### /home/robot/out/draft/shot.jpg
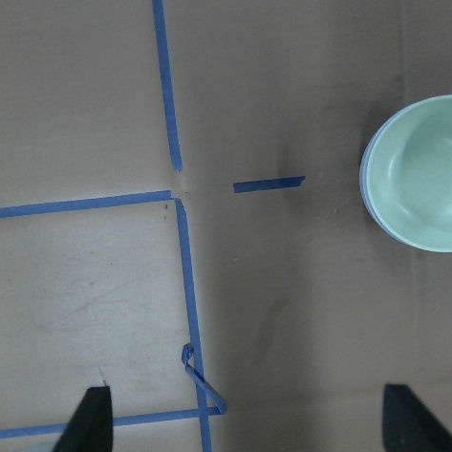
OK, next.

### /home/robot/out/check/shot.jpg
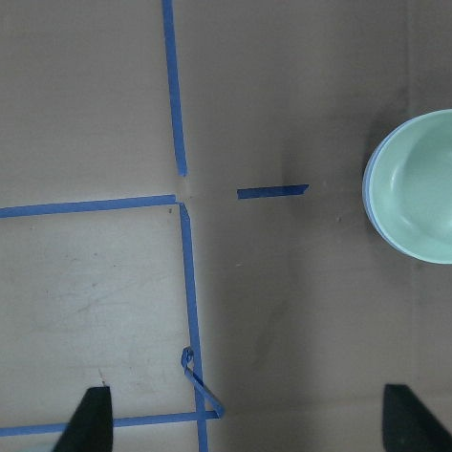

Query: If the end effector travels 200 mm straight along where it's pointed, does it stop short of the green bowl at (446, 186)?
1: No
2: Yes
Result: 2
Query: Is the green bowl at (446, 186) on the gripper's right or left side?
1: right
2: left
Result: 1
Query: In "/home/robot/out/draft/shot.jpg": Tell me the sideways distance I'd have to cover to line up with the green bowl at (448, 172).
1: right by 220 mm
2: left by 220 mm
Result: 1
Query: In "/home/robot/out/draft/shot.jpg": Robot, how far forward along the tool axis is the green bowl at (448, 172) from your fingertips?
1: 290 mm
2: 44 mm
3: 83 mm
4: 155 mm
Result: 1
